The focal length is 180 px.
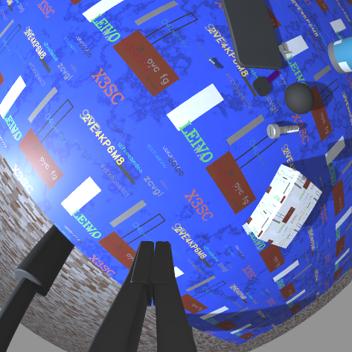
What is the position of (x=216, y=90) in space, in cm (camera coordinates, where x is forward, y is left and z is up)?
(19.3, -4.8, 10.2)

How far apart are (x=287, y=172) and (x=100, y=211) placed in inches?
10.17

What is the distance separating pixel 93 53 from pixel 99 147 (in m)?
0.12

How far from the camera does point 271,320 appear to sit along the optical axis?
39.0 centimetres

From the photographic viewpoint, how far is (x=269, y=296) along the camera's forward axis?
13.02 inches

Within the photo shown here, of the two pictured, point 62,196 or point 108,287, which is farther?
point 108,287

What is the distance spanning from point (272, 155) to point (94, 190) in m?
0.24

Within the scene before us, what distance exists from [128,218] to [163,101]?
15.6 centimetres

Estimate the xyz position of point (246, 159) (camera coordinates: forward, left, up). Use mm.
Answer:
(221, -91, 21)

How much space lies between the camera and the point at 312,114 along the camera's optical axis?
0.21 metres

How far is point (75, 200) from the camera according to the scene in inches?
8.60

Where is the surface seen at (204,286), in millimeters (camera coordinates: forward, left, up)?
(287, -54, -204)

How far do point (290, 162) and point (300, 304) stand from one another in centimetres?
54.5

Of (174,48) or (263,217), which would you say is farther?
(263,217)

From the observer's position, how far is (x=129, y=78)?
181 millimetres

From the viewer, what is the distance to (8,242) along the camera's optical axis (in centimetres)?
107.6

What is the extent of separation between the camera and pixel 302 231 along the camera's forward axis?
0.27 metres

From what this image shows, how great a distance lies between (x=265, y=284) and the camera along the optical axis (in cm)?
31.0

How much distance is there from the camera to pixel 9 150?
0.19m

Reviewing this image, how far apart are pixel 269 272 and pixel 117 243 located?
0.30 metres

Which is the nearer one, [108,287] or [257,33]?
[257,33]
